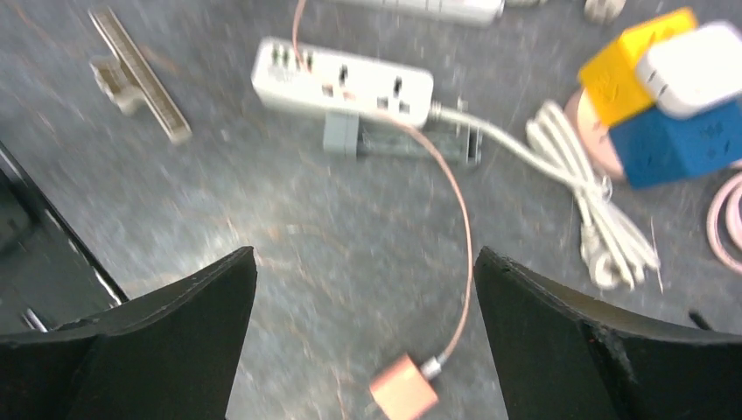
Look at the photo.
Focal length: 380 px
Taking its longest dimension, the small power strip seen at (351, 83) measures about 158 mm.
